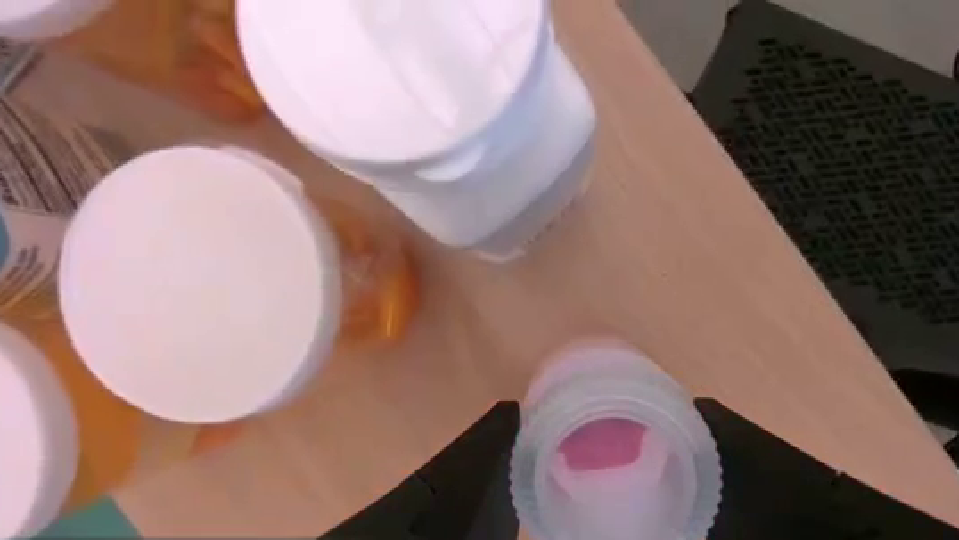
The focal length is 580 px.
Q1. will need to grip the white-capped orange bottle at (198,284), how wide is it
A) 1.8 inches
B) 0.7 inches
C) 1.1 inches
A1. A) 1.8 inches

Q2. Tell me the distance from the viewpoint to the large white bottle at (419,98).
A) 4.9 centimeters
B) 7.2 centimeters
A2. B) 7.2 centimeters

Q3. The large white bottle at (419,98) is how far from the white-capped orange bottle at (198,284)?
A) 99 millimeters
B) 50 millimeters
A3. B) 50 millimeters

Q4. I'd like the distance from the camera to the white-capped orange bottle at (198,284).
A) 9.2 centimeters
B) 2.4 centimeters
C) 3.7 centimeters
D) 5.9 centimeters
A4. A) 9.2 centimeters

